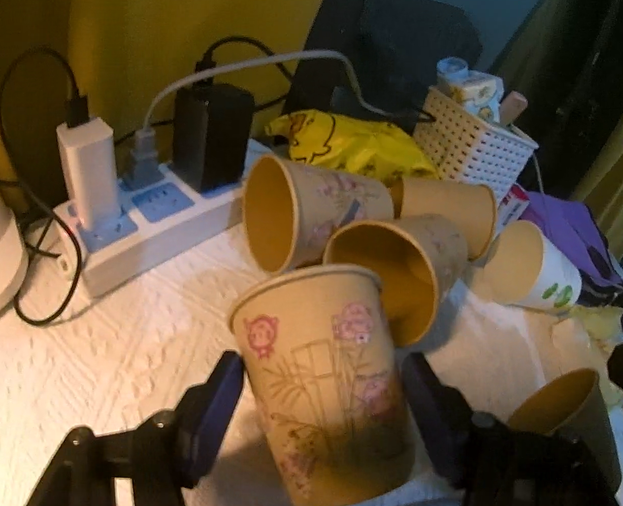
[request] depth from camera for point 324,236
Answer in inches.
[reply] ~6.8 inches.
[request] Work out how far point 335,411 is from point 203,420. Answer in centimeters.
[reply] ~4.1 centimeters.
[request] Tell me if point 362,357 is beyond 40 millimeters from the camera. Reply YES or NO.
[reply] YES.
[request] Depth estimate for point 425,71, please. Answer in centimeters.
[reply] ~41.4 centimeters.
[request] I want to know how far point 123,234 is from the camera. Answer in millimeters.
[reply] ~157 millimeters.
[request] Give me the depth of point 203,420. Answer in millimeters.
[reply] ~73 millimeters.
